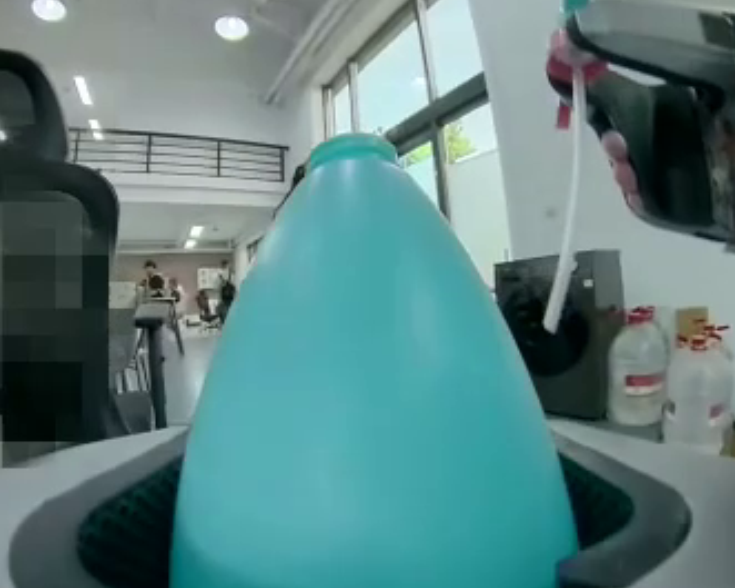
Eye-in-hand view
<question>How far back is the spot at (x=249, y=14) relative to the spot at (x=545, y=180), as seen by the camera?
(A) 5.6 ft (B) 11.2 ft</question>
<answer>A</answer>
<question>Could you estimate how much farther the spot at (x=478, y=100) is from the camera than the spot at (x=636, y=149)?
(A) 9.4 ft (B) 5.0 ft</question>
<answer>A</answer>
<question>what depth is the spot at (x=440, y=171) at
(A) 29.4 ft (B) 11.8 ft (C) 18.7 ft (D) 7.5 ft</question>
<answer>B</answer>
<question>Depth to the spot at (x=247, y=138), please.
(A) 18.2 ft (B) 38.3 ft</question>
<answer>A</answer>
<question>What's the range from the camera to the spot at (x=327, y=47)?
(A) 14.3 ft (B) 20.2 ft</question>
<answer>A</answer>
